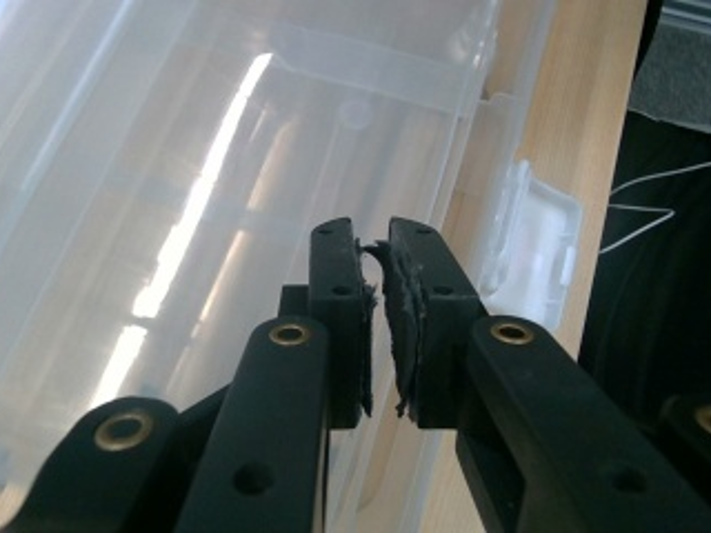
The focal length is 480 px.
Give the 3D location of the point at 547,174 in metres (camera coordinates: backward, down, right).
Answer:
(-0.322, -0.061, 0.126)

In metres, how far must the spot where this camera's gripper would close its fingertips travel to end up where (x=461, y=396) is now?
0.038

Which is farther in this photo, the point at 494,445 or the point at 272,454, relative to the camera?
the point at 494,445

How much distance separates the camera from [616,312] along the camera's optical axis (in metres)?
0.320

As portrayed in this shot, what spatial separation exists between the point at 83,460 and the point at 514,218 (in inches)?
7.47

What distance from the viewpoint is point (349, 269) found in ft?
0.306

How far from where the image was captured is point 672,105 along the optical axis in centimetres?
108.7

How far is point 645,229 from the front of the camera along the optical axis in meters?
0.329

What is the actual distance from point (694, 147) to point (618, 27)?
106 mm

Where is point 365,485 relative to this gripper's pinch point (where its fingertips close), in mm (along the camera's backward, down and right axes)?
(-143, 114, 0)

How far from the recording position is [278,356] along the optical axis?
7.1 cm

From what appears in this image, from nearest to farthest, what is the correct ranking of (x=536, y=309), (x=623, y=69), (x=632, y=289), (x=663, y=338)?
(x=536, y=309)
(x=663, y=338)
(x=632, y=289)
(x=623, y=69)

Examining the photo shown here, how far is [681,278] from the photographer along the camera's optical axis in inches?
11.86

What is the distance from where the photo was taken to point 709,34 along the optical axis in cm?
113.5

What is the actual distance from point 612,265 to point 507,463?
12.06 inches

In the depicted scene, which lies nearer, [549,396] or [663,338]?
[549,396]

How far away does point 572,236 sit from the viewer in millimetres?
235

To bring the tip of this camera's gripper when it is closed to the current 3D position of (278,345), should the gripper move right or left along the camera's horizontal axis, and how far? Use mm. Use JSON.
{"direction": "left", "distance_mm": 17}

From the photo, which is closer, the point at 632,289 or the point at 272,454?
the point at 272,454

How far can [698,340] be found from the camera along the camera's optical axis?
10.98 inches

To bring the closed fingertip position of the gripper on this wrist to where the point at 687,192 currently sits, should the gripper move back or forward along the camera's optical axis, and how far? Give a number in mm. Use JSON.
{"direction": "forward", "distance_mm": 219}

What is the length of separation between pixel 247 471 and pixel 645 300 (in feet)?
1.062

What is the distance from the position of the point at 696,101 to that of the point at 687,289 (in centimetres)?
104.3

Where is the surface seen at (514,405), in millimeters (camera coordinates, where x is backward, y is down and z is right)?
(-61, 17, 20)

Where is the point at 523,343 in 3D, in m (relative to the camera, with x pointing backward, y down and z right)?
(-0.074, 0.012, 0.025)

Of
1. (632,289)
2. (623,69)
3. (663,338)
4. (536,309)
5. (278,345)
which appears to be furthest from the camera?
(623,69)
